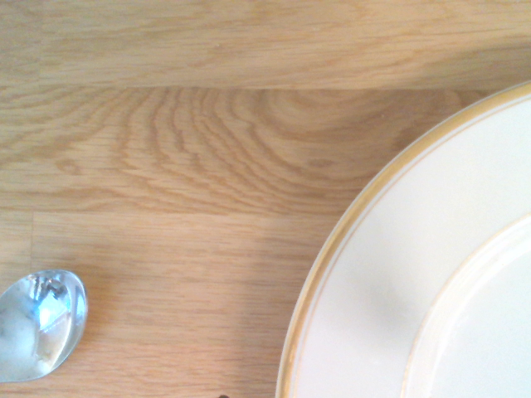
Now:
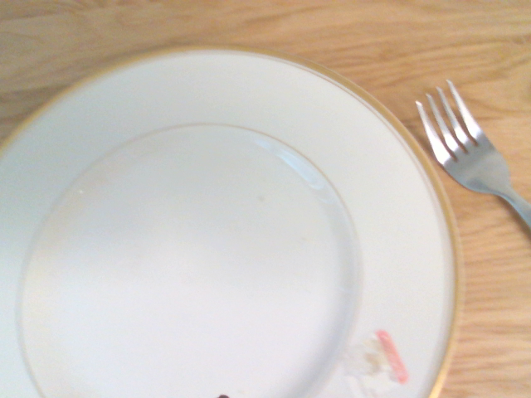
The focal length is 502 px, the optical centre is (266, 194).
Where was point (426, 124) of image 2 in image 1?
out of view
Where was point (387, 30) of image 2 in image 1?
out of view
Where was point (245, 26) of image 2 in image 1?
out of view
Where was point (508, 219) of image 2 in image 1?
out of view
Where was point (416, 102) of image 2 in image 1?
out of view
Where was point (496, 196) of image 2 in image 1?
out of view
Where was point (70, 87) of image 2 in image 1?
[479, 113]
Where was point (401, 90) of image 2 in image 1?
out of view
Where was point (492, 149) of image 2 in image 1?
out of view
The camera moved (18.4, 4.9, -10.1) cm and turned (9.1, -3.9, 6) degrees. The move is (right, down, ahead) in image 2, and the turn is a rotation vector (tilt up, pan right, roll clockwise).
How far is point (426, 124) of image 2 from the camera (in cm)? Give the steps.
Same point in image 1: out of view, so can't triangulate
Estimated depth: about 28.1 cm
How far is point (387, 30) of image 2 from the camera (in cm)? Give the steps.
Same point in image 1: out of view, so can't triangulate
Estimated depth: about 29.6 cm
